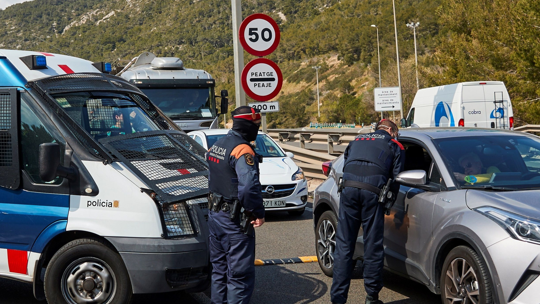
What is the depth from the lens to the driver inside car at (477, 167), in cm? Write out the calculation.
Edges: (455, 173), (496, 173)
Physical span across the view ~ 34.2 cm
Span in the image = 496 - 455 = 41 px
Focal length ~ 820 px
Distance = focal length * physical span / span in the image = 820 * 34.2 / 41 = 684.0 cm
